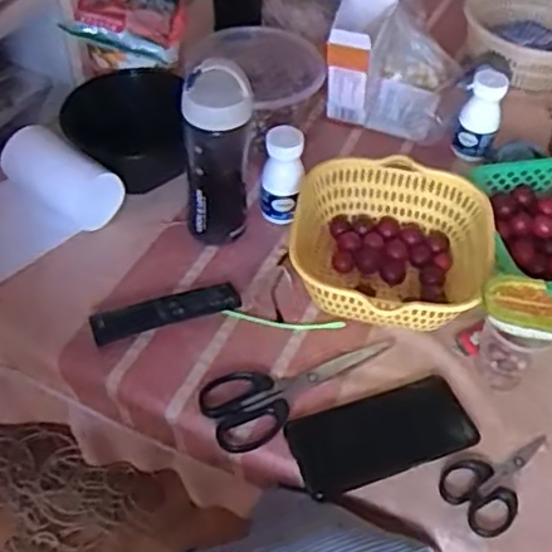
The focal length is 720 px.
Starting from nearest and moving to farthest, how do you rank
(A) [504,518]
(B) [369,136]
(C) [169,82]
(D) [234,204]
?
(A) [504,518], (D) [234,204], (C) [169,82], (B) [369,136]

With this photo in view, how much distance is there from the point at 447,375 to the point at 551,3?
26.33 inches

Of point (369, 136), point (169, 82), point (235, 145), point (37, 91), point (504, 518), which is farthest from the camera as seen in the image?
point (37, 91)

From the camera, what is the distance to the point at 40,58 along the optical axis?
3.403 feet

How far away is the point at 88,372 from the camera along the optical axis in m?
0.69

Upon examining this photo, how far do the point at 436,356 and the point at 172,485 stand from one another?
0.53 metres

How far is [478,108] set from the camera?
2.789ft

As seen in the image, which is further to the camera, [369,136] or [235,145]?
[369,136]

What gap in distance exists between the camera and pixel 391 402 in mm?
669

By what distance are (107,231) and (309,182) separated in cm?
23.1

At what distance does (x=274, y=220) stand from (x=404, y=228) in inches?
5.66

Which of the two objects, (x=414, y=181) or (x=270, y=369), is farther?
(x=414, y=181)

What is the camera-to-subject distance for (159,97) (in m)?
0.82

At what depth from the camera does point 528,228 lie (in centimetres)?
77.6

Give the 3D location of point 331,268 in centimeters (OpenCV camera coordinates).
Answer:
(5.9, -0.8, 76.4)

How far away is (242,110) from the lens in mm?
661

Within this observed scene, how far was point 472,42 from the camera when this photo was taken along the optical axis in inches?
40.22

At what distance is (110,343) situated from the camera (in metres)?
0.69

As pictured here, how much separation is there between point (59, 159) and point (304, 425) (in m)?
0.39

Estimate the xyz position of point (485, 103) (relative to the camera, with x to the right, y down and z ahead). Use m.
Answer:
(0.248, -0.204, 0.843)

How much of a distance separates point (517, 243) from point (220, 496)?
41.9cm

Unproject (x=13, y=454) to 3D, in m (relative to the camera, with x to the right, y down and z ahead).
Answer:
(-0.386, 0.262, 1.062)
